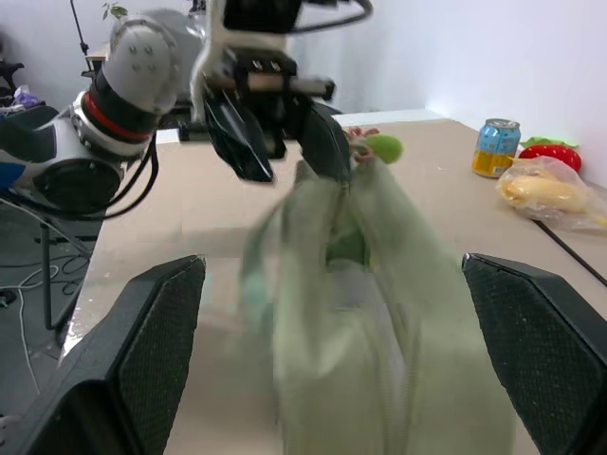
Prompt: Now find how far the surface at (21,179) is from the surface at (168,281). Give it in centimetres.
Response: Around 28.5cm

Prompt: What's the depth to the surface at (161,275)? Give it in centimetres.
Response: Around 8.0cm

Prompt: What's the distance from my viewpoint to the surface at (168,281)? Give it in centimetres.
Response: Around 7.8cm

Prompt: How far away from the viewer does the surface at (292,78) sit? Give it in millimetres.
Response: Around 209mm

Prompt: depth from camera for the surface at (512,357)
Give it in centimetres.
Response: Around 8.0cm

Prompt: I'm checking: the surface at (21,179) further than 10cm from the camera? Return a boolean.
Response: True

